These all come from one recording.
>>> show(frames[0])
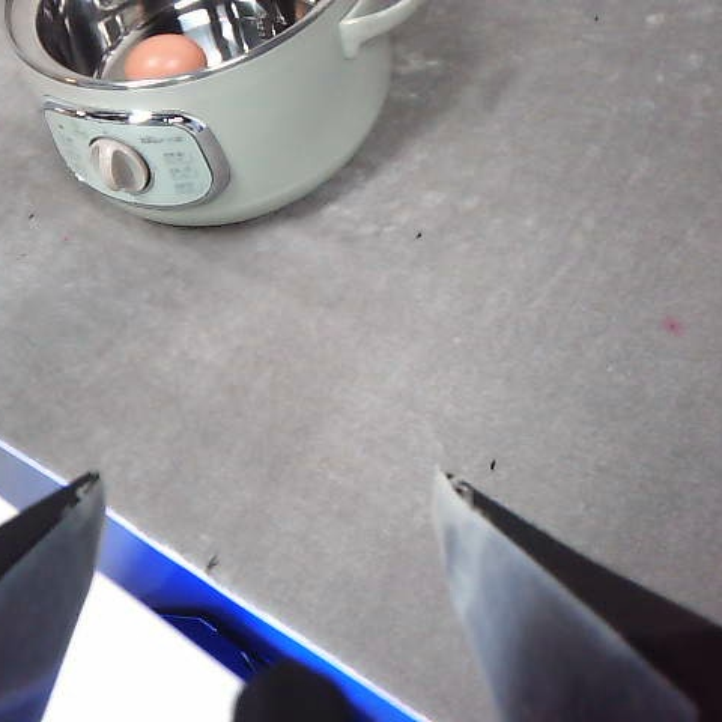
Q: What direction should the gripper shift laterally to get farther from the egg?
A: right
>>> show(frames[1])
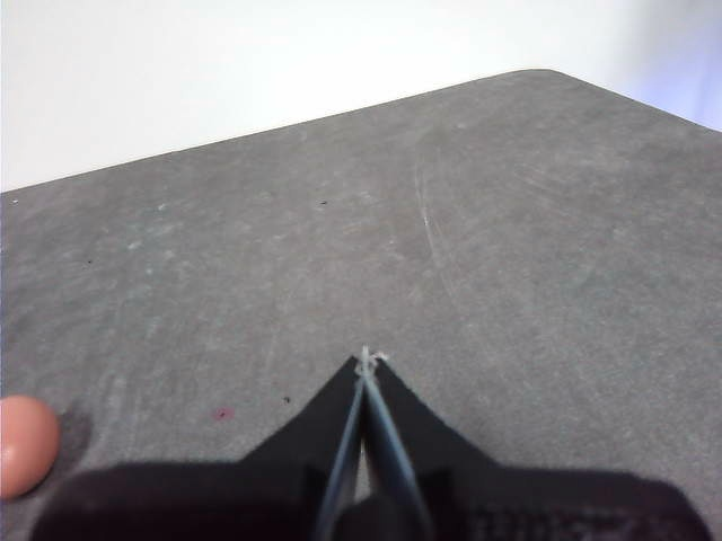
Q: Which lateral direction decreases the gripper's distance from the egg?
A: left
